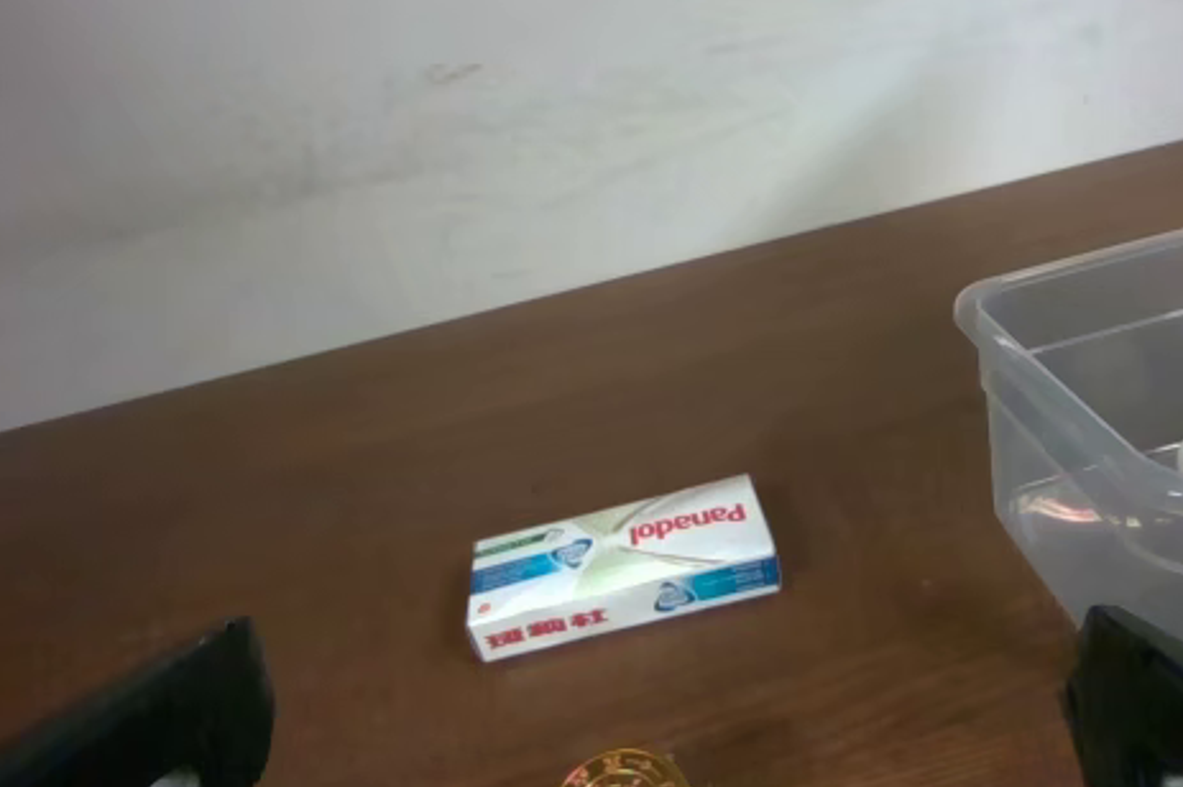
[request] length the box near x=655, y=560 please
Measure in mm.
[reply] 122
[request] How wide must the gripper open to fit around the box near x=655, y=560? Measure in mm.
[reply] 48
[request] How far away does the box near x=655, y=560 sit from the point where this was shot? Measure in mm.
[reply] 326
